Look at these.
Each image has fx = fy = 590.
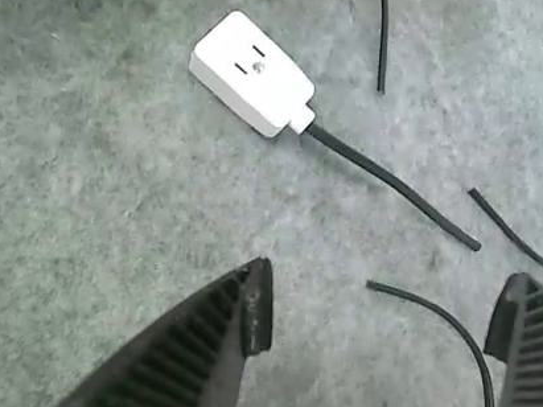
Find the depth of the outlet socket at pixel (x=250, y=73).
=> Approx. 25.3 cm
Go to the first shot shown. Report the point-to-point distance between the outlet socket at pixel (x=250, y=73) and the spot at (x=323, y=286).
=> Approx. 10.1 cm
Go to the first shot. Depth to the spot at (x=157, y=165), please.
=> Approx. 25.0 cm
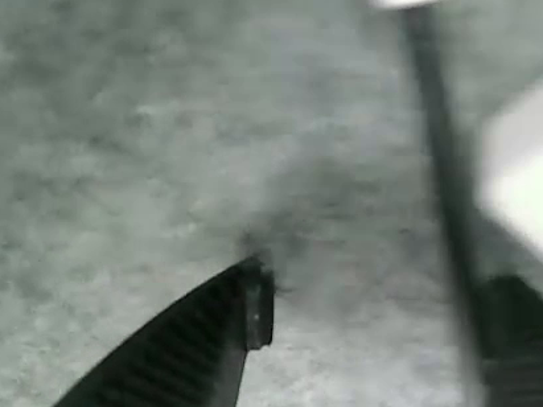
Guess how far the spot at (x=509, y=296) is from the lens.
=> Approx. 10.6 cm
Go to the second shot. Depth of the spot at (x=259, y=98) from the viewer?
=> Approx. 9.0 cm
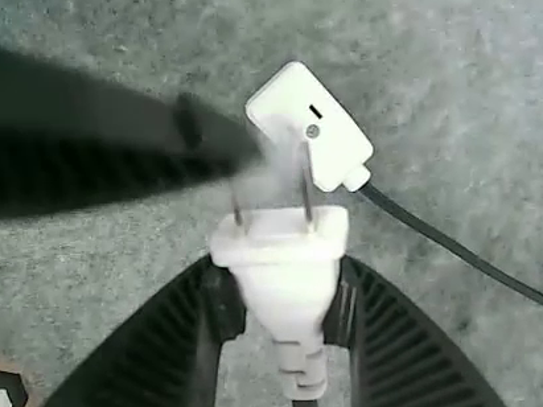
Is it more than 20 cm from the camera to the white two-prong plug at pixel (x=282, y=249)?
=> No
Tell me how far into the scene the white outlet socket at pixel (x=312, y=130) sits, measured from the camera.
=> Approx. 23.6 cm
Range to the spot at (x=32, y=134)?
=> Approx. 8.2 cm
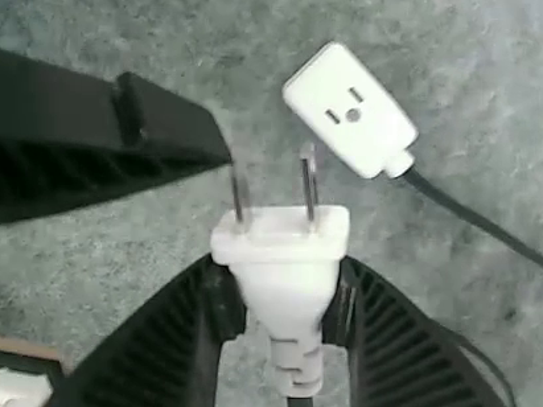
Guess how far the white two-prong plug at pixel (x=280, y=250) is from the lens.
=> Approx. 10.7 cm
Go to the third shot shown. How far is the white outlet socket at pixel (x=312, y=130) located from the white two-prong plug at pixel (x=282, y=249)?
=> Approx. 13.5 cm
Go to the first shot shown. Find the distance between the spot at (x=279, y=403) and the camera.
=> Approx. 25.6 cm
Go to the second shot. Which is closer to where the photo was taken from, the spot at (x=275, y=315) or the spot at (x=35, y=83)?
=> The spot at (x=35, y=83)
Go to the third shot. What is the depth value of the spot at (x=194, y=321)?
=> Approx. 10.7 cm
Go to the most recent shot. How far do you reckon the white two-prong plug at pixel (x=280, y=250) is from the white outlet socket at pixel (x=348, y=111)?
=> Approx. 12.7 cm
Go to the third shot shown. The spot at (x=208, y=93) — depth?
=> Approx. 24.6 cm
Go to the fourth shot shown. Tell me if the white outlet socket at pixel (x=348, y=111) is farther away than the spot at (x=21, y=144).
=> Yes
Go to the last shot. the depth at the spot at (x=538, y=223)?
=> Approx. 26.7 cm
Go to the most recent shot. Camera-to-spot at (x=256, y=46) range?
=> Approx. 23.3 cm
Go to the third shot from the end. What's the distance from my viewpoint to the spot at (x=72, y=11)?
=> Approx. 8.5 cm
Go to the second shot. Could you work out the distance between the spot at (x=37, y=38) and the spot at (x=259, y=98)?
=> Approx. 3.3 cm
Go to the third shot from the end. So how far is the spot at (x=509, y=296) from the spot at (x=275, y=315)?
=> Approx. 4.6 cm
